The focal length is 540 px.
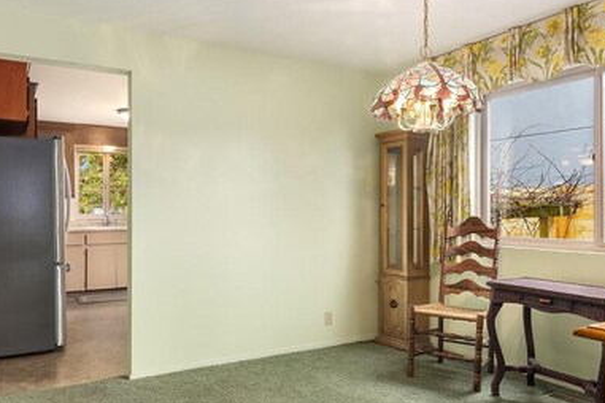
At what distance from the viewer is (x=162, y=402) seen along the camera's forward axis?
318cm

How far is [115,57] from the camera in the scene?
368cm

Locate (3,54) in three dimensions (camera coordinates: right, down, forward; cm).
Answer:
(-184, -90, 335)

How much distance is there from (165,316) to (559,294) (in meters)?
2.55

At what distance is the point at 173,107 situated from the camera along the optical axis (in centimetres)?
388

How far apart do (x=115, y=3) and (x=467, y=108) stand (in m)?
2.17

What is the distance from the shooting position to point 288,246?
4.37 meters

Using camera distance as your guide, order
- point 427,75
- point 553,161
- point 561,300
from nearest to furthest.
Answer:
point 427,75 < point 561,300 < point 553,161

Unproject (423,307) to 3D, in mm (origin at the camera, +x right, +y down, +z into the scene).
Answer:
(862, 758, 3819)

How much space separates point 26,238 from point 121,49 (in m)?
1.77

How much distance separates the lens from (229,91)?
13.6ft

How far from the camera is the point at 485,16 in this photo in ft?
11.7

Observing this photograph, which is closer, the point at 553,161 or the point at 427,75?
the point at 427,75

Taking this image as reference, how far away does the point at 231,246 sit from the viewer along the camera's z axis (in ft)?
13.4

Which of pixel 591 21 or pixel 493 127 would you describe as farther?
pixel 493 127

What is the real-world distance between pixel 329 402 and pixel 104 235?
5.27 m

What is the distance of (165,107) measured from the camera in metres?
3.85

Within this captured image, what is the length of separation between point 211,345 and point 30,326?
1.56 meters

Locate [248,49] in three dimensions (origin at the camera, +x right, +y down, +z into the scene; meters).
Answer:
(-0.42, -1.16, 4.20)

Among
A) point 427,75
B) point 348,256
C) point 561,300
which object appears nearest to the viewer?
point 427,75

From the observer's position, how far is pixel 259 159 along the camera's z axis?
4.26m

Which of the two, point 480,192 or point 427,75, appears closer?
point 427,75

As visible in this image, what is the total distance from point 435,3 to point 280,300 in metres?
2.43
